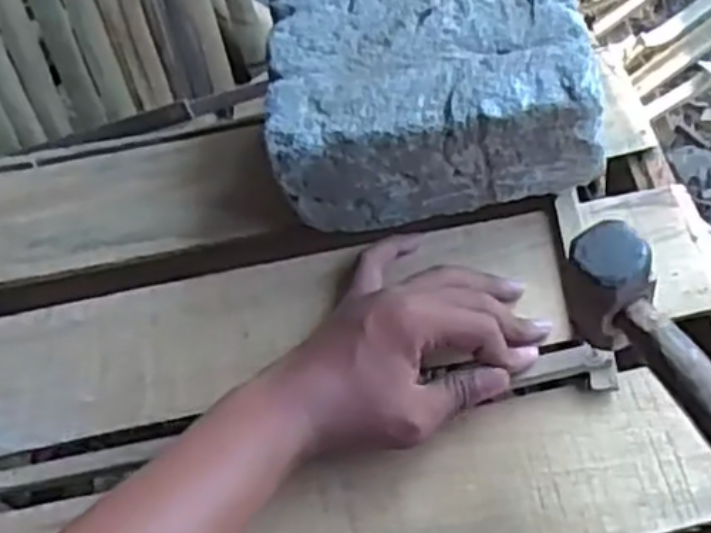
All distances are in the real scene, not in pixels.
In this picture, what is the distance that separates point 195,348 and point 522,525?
8.75 inches

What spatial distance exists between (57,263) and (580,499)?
1.200 ft

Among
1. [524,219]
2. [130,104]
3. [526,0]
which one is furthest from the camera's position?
[130,104]

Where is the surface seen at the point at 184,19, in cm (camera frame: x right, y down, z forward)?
(-17.7, -25.8, 92.6)

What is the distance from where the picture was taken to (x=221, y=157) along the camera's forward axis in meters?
0.622

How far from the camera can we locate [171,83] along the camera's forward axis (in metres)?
0.956

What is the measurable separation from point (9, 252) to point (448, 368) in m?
0.313

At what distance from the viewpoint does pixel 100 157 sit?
63.6 centimetres

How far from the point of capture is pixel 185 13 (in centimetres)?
92.3

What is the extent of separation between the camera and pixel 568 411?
50.1 centimetres

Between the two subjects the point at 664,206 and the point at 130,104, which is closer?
the point at 664,206

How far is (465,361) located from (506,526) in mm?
90

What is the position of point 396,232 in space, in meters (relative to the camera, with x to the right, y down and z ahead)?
(0.026, -0.022, 0.558)

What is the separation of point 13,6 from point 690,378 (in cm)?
77.6

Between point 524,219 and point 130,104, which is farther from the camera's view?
point 130,104

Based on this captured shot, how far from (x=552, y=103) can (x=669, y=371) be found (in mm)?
168

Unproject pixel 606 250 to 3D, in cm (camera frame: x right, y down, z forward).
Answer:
(10.9, -0.7, 37.3)

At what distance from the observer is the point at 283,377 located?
46.9 cm

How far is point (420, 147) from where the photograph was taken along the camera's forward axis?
1.630 feet

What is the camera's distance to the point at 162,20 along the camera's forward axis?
923 millimetres

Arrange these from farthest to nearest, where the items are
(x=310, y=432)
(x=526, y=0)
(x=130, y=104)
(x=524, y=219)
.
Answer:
(x=130, y=104), (x=524, y=219), (x=526, y=0), (x=310, y=432)

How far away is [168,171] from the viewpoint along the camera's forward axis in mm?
618

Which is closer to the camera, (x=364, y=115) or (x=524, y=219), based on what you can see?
(x=364, y=115)
